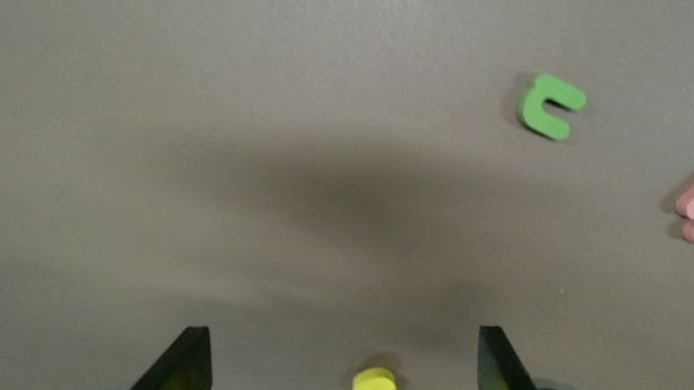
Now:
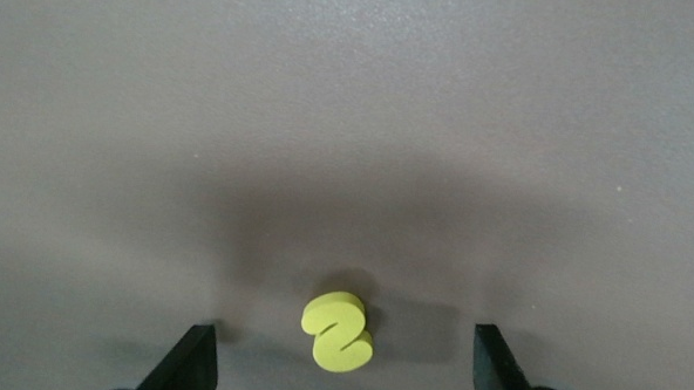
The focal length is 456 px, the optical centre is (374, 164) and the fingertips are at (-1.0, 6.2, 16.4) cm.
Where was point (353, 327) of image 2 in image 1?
out of view
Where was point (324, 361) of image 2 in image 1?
out of view
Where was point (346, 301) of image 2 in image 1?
[381, 376]
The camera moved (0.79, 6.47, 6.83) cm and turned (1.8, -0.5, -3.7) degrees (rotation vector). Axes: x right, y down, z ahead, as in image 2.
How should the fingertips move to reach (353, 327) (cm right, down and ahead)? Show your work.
Match in image 1: out of view, so can't triangulate
Depth by eye ~ 14.5 cm
Right of the camera = (x - centre x) * depth / focal length = (353 - 374) * 14.5 / 456 = -0.7 cm
Down from the camera = (y - centre y) * depth / focal length = (327 - 164) * 14.5 / 456 = 5.2 cm
Offset = (right, down, depth) - fingertips = (-0.7, 5.2, 14.5) - (-1.0, 6.2, 16.4) = (0.3, -1.0, -1.9) cm
Between the fingers? maybe
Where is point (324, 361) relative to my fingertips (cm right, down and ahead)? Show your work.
Match in image 1: out of view, so can't triangulate
Depth by eye ~ 14.6 cm
Right of the camera = (x - centre x) * depth / focal length = (324 - 374) * 14.6 / 456 = -1.6 cm
Down from the camera = (y - centre y) * depth / focal length = (361 - 164) * 14.6 / 456 = 6.3 cm
Offset = (right, down, depth) - fingertips = (-1.6, 6.3, 14.6) - (-1.0, 6.2, 16.4) = (-0.6, 0.1, -1.8) cm
Between the fingers? yes
